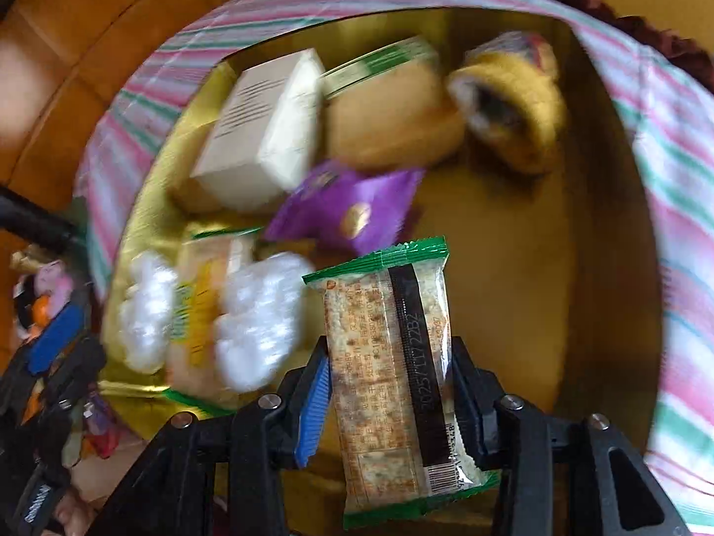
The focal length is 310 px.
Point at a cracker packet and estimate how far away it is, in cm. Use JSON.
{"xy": [407, 463], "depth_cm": 8.8}
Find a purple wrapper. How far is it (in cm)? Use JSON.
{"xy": [344, 209], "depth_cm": 12.5}
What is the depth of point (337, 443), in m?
0.123
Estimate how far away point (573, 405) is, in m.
0.108
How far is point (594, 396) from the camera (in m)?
0.107
